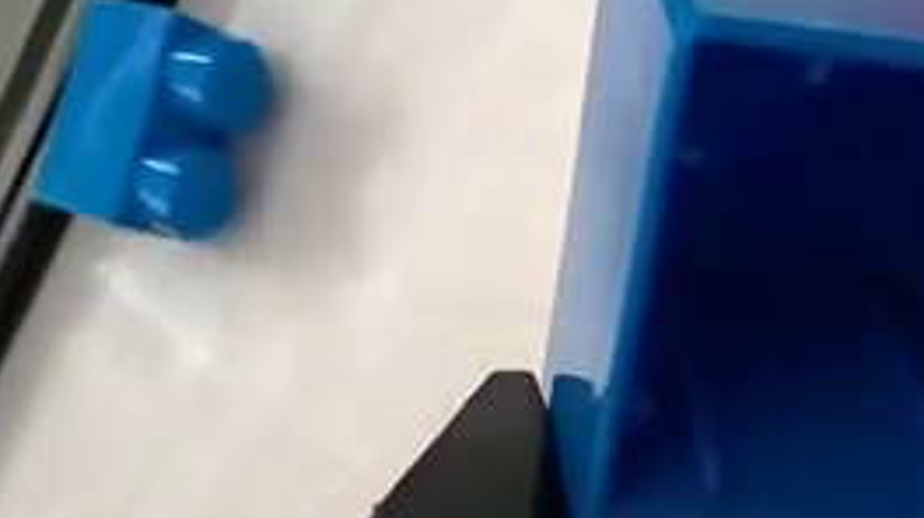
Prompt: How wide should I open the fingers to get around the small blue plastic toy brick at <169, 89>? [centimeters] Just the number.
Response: 5.2

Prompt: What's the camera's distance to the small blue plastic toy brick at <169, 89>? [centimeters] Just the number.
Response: 31.2

